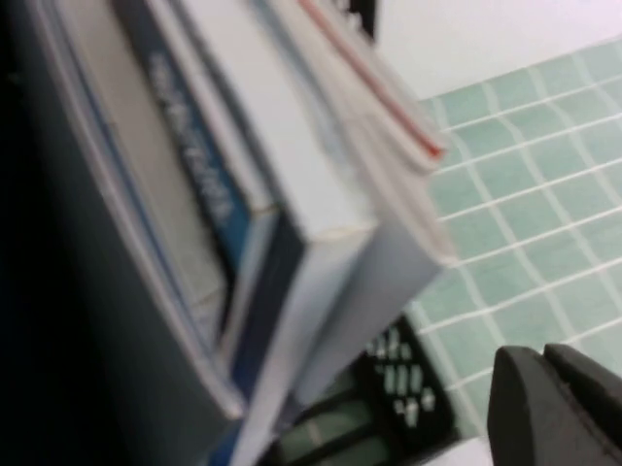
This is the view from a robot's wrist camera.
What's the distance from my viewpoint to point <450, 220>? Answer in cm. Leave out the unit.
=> 51.6
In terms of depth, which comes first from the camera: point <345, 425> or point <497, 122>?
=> point <345, 425>
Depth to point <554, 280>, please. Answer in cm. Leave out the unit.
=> 49.3
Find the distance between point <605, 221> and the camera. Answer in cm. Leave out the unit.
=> 53.0
